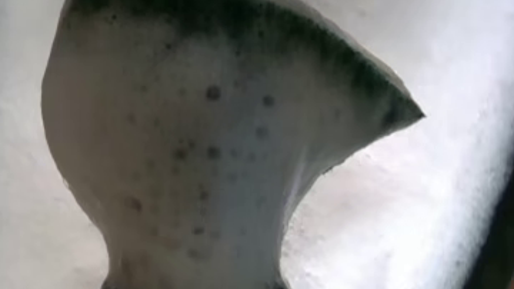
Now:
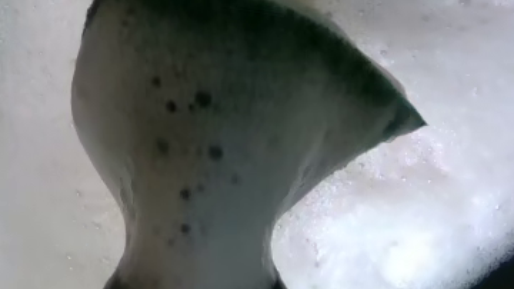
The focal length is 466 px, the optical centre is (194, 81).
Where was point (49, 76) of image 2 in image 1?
[37, 162]
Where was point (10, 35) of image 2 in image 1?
[0, 132]
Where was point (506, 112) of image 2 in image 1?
[420, 101]
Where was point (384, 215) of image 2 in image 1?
[361, 226]
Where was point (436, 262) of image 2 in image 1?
[425, 263]
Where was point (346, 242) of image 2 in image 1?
[337, 264]
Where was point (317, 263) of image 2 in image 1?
out of view
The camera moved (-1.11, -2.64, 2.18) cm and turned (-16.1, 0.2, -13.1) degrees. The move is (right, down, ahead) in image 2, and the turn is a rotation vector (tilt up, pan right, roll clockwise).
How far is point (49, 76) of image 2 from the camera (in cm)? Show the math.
Same point in image 1: (37, 162)
Lens distortion: small
Without the rotation = (37, 162) rotated by (16.1, -0.2, 13.1) degrees = (36, -7)
Shift in y = -7 − 76 = -83 px
Pixels from centre = -7 − 81 = -88 px
Depth = (focal length × move down − pixels from centre × move ahead) / shift = (466 × (-2.64) − (-88) × 2.18) / (-83) = (-1230.24 − (-191.84)) / (-83) = -1038.4 / (-83) = 12.5 cm
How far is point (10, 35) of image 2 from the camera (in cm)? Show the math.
Same point in image 1: (0, 132)
Lens distortion: small
Without the rotation = (0, 132) rotated by (16.1, -0.2, 13.1) degrees = (2, -46)
Shift in y = -46 − 35 = -81 px
Pixels from centre = -46 − 81 = -127 px
Depth = (focal length × move down − pixels from centre × move ahead) / shift = (466 × (-2.64) − (-127) × 2.18) / (-81) = (-1230.24 − (-276.86)) / (-81) = -953.38 / (-81) = 11.8 cm
